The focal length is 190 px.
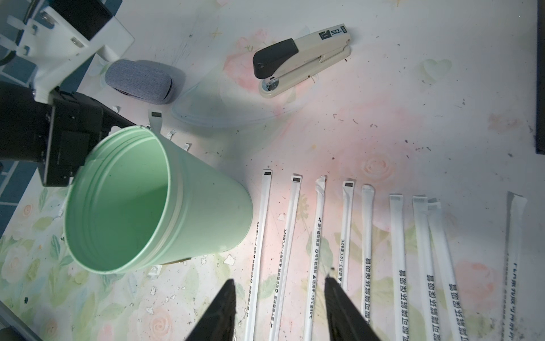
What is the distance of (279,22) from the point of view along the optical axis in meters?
0.358

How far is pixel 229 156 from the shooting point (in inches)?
12.38

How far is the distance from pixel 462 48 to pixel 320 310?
381 mm

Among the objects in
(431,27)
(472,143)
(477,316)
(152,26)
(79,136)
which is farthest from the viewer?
(152,26)

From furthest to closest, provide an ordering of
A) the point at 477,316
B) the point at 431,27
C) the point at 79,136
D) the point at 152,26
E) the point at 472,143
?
1. the point at 152,26
2. the point at 431,27
3. the point at 472,143
4. the point at 477,316
5. the point at 79,136

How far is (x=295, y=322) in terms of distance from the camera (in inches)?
9.31

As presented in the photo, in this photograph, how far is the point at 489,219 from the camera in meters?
0.215

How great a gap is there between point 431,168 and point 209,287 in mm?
330

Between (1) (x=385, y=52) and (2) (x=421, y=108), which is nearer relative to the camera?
(2) (x=421, y=108)

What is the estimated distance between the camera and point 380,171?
10.00 inches

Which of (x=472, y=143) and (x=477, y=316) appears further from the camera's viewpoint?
(x=472, y=143)

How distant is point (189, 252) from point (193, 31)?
434 mm

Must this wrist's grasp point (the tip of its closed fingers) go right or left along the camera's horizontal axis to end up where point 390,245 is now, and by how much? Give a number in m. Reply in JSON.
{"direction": "right", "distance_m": 0.138}

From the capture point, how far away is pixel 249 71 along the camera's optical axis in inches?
13.66

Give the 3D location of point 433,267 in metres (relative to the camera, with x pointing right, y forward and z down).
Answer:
(0.179, 0.216, 0.095)

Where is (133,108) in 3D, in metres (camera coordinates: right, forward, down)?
(-0.294, 0.397, -0.132)

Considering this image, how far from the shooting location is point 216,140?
329 mm

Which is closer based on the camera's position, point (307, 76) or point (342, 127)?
point (342, 127)

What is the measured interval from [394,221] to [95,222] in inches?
12.63

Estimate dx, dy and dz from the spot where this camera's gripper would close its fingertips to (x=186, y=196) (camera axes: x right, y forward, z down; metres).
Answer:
(-0.073, 0.062, -0.036)

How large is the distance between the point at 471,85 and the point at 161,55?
548 millimetres

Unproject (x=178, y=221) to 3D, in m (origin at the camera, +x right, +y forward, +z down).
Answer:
(-0.077, 0.153, 0.033)

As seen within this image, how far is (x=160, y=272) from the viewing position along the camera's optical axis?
0.295m

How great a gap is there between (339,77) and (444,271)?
0.898 feet

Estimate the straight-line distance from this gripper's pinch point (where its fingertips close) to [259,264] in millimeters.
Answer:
177

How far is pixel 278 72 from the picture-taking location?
29.0 centimetres

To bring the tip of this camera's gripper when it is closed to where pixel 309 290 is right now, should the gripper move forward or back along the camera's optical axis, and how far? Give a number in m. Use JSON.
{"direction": "forward", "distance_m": 0.142}
